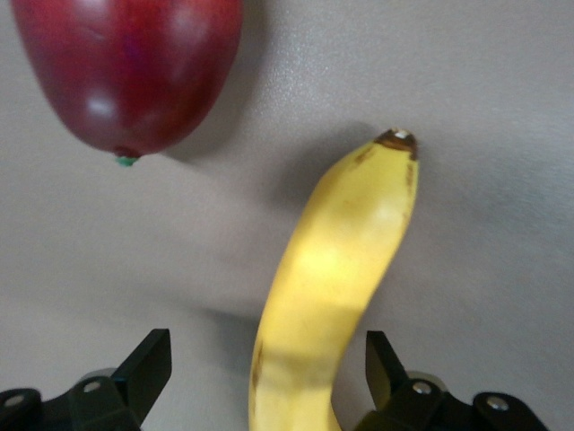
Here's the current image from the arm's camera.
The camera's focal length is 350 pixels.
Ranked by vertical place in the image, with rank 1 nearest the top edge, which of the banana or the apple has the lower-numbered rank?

the apple

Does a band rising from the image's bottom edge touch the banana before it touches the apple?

yes

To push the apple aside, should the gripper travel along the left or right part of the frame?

left

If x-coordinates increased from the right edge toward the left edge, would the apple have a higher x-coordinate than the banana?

yes

